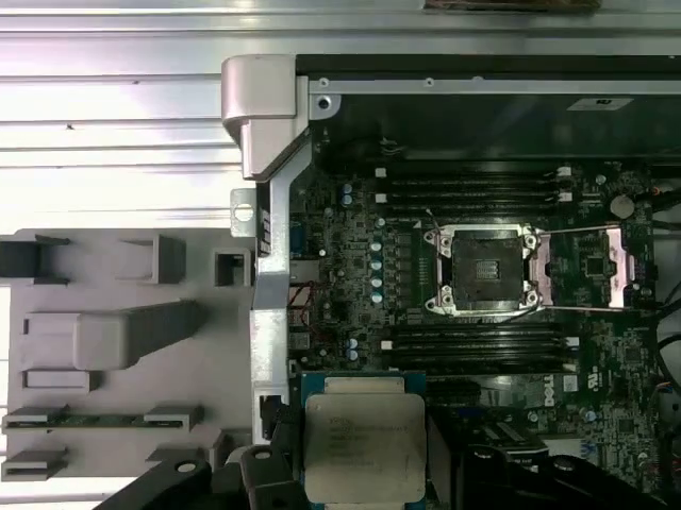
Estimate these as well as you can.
**Which object lies further away from the lens, pixel (123, 360) or pixel (233, 303)? Answer in a sentence.**
Between pixel (123, 360) and pixel (233, 303), the greater distance from the camera belongs to pixel (233, 303).

**Depth of the socket located at (484, 271) from the viewer? Answer in a sentence.**
Relative to the camera, the socket located at (484, 271) sits at a depth of 34.5 centimetres.

**How far is pixel (47, 165) from where the picture was taken? Answer in a sentence.**
Pixel (47, 165) lies at roughly 36.3 centimetres from the camera.

